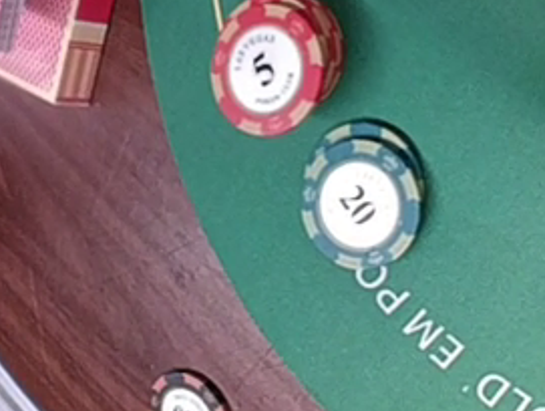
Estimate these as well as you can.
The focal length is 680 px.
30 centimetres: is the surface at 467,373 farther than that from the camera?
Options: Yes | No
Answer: No
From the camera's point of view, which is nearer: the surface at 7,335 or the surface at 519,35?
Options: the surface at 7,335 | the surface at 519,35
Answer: the surface at 519,35
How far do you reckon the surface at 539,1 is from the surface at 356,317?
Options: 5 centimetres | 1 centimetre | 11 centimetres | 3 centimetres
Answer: 11 centimetres
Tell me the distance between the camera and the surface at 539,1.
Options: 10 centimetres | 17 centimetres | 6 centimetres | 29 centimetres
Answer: 17 centimetres
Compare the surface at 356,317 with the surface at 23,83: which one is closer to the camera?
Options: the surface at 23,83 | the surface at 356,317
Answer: the surface at 356,317
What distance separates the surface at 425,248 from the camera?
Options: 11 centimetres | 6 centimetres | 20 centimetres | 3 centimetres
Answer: 20 centimetres
